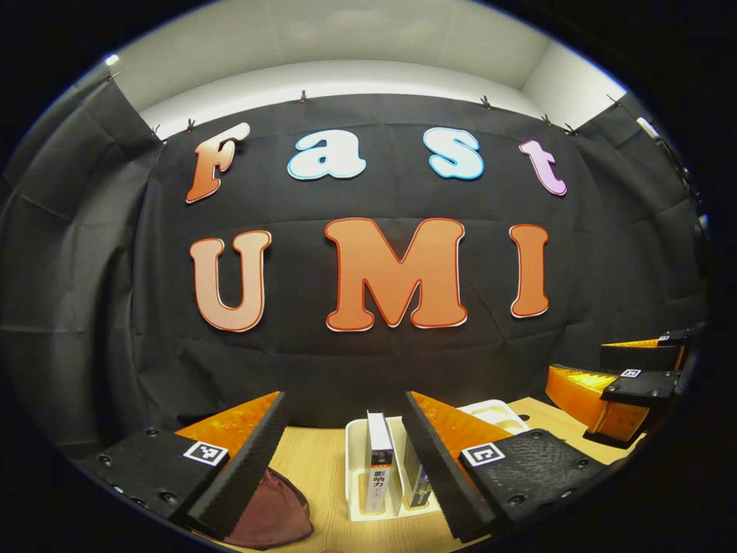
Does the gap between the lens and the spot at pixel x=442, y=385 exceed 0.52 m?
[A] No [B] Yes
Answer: [B] Yes
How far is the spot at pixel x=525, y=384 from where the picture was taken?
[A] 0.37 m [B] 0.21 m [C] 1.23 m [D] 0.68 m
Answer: [D] 0.68 m
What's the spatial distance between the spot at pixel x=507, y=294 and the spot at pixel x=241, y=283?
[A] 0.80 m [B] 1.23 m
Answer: [A] 0.80 m
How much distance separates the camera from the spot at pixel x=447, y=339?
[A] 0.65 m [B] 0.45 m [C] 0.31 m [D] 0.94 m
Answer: [A] 0.65 m
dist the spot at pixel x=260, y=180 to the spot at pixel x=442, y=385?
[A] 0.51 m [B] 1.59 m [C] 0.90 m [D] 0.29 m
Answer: [C] 0.90 m
